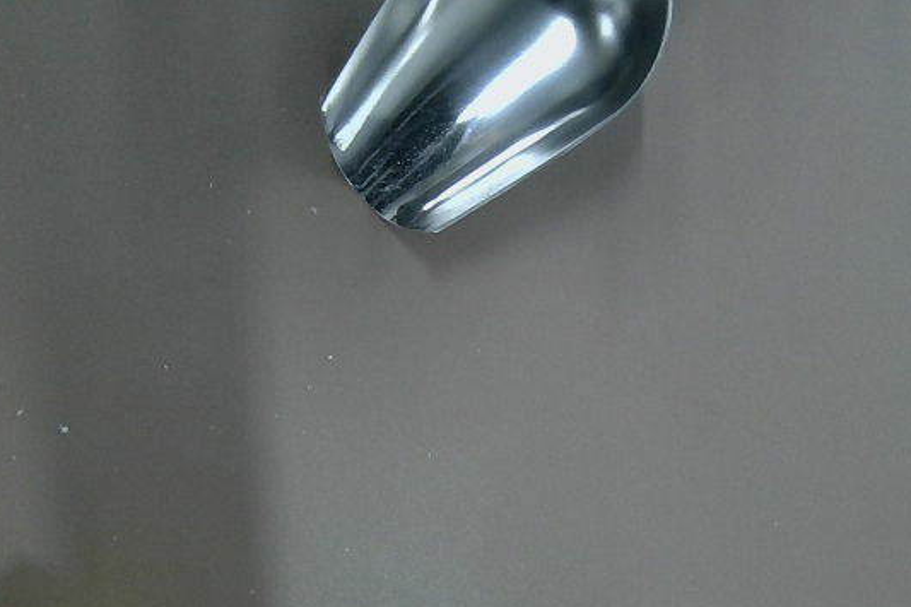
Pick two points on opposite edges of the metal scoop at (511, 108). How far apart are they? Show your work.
Real size ≈ 12.1 cm
Edge pixels: (322, 108), (621, 108)
Size in the image = 621 - 322 = 299 px
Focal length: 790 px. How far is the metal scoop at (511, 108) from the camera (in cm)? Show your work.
Depth = focal length · real size / size in the image = 790 · 12.1 / 299 = 32.0 cm
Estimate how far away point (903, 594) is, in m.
0.389
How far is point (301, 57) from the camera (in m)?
0.336
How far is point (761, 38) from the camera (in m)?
0.351
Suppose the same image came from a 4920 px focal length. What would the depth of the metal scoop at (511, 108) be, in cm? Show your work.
Depth = focal length · real size / size in the image = 4920 · 12.1 / 299 = 199.1 cm
